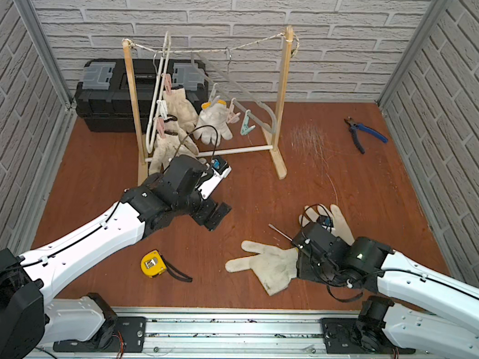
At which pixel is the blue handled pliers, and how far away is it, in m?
(354, 127), 1.147 m
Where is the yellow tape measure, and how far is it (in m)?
(153, 263), 0.833 m
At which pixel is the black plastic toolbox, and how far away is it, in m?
(102, 101), 1.005 m
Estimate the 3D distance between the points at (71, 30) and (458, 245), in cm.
128.9
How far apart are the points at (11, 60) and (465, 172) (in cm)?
125.9
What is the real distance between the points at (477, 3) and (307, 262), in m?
0.778
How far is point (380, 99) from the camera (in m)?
1.242
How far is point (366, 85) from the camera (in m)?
1.217
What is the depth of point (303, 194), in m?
0.995
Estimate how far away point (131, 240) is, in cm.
54.3
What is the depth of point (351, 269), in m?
0.569
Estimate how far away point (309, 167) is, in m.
1.051
